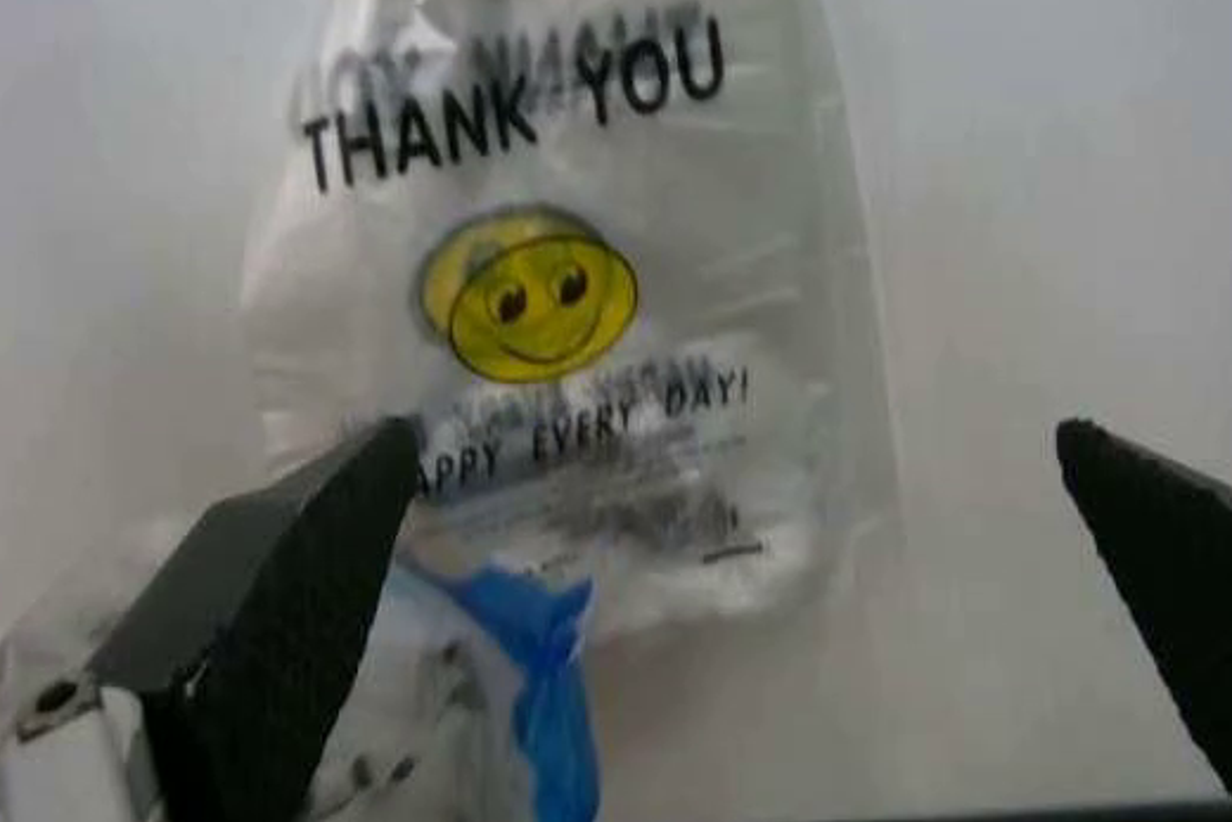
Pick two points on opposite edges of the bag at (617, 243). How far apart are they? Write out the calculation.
Actual size ≈ 33.8 cm
Opposite edges: (249, 243), (861, 243)
Size in pixels = 861 − 249 = 612 px
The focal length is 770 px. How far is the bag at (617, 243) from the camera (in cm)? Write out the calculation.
Depth = focal length × actual size ÷ size in pixels = 770 × 33.8 ÷ 612 = 42.5 cm
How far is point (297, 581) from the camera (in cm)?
8.7
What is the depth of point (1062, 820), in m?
0.497
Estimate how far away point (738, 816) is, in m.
0.531
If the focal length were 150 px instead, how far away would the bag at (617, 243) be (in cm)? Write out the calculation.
Depth = focal length × actual size ÷ size in pixels = 150 × 33.8 ÷ 612 = 8.3 cm
